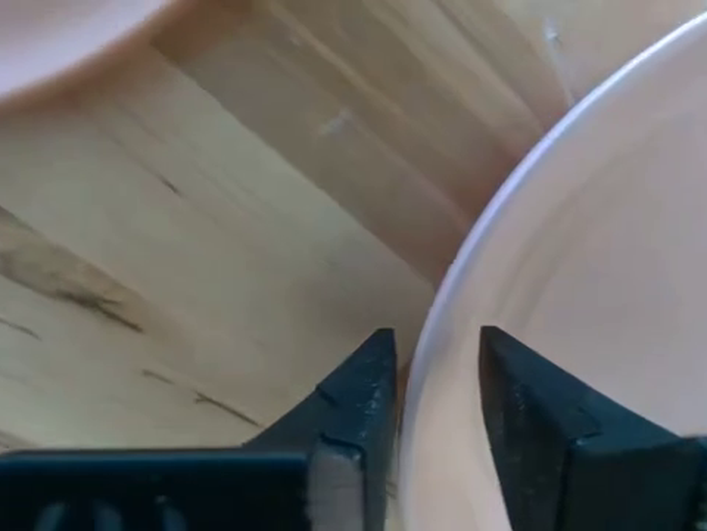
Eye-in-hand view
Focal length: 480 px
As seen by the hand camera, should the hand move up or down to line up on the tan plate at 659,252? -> Up
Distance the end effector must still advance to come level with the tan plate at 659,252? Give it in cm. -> About 1.6 cm
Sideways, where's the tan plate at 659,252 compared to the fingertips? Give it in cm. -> Right by 5.5 cm
